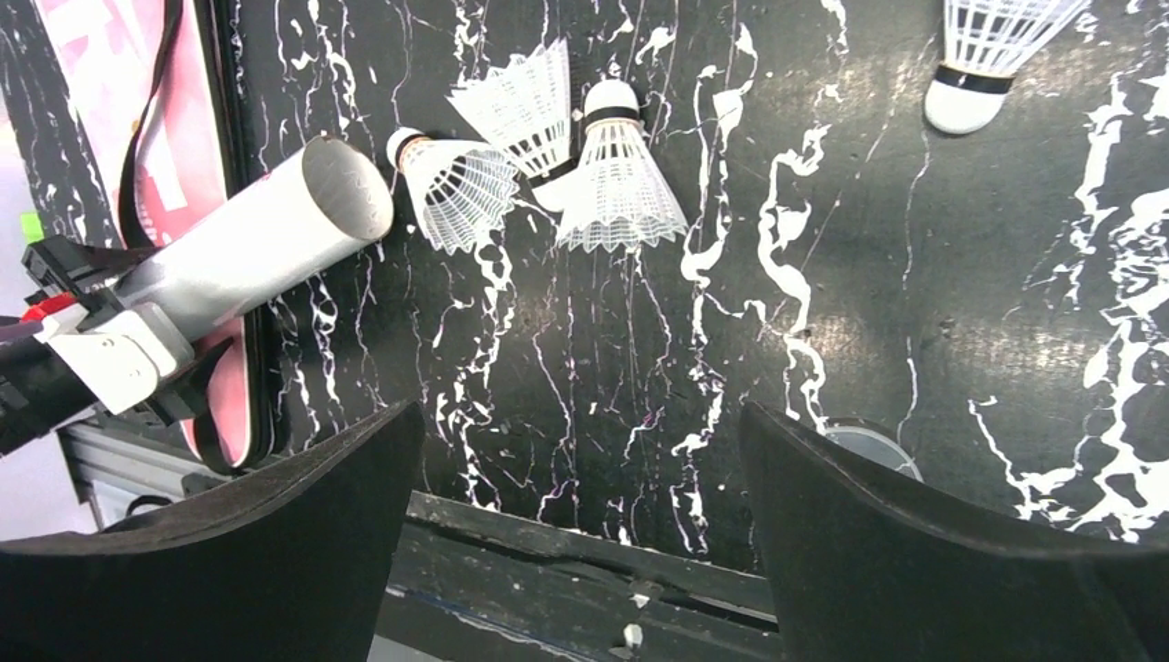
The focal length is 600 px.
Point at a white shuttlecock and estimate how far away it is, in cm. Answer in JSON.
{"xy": [456, 210], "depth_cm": 34.0}
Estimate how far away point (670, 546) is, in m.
0.360
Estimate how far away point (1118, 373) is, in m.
0.242
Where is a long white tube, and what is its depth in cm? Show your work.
Pixel: (310, 214)
Endpoints: (169, 316), (376, 167)
Apparent span = √((376 − 169)² + (316 − 167)²) = 255 px
True span ≈ 14.9 cm
Distance = focal length × true span ÷ apparent span = 600 × 14.9 ÷ 255 = 35.1 cm
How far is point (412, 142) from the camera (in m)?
0.336
